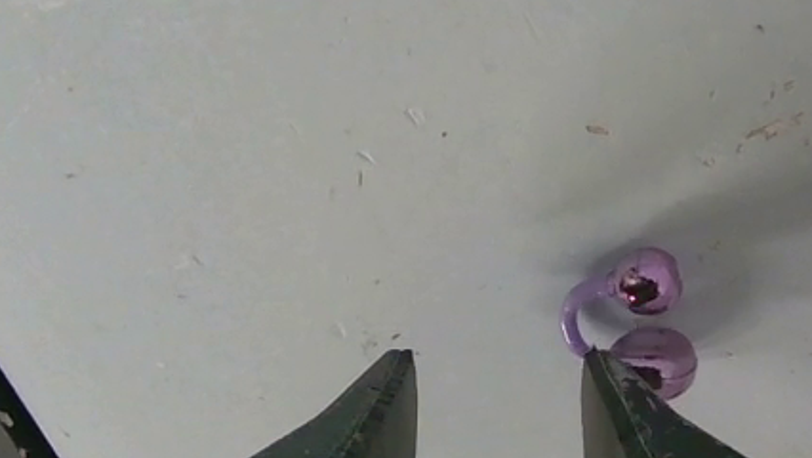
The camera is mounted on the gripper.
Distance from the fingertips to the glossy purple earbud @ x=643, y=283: 3cm.
